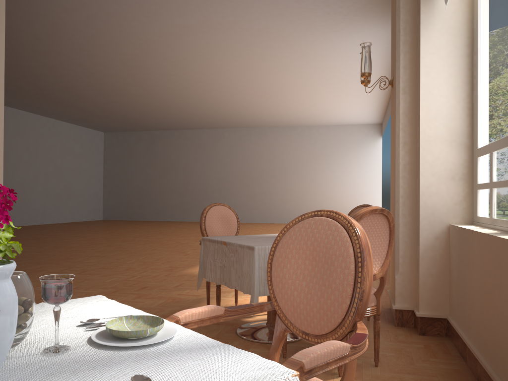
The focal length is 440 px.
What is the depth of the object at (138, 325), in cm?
90.2
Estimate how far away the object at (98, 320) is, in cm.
101.2
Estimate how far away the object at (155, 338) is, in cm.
90.3
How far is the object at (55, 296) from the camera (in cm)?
81.0
